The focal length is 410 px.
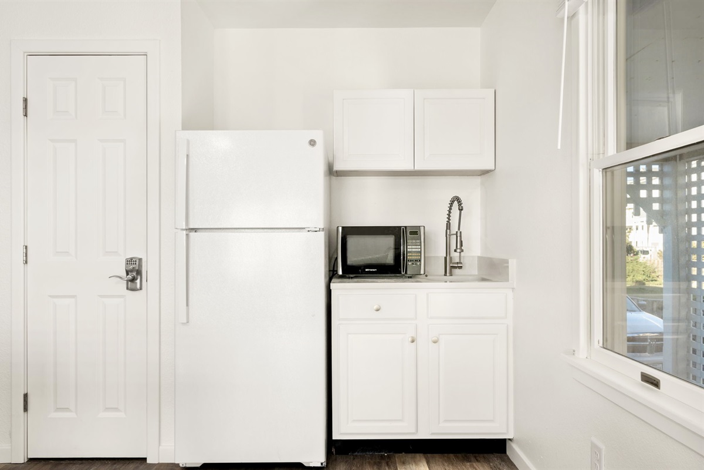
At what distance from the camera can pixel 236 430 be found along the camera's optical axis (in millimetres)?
1965

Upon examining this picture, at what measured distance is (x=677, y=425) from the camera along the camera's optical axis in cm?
103

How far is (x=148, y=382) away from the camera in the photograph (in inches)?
84.5

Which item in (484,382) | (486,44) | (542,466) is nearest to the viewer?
(542,466)

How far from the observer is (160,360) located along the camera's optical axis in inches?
84.4

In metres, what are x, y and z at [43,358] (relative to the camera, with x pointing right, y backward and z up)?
(-1.62, -2.16, -0.65)

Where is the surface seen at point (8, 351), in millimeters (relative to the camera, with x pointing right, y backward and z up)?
(-1800, -2150, -610)

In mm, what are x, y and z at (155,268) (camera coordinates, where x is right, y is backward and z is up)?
(-1027, -2146, -176)

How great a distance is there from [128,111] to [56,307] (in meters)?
1.10

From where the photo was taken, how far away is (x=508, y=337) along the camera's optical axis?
6.95 ft

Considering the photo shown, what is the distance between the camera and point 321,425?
1.98m

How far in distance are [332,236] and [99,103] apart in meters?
1.48

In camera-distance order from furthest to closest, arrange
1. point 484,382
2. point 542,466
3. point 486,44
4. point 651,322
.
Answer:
1. point 486,44
2. point 484,382
3. point 542,466
4. point 651,322

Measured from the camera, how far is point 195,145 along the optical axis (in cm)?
196

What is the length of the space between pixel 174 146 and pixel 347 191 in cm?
106

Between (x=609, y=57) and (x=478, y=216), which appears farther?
(x=478, y=216)

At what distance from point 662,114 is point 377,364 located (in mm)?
1567

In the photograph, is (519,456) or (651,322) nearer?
(651,322)

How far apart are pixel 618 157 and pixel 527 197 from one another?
2.05ft

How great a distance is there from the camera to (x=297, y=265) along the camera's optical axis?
6.45 feet

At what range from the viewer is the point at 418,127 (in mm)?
2367

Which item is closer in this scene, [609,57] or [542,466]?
[609,57]

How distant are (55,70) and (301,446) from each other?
231cm
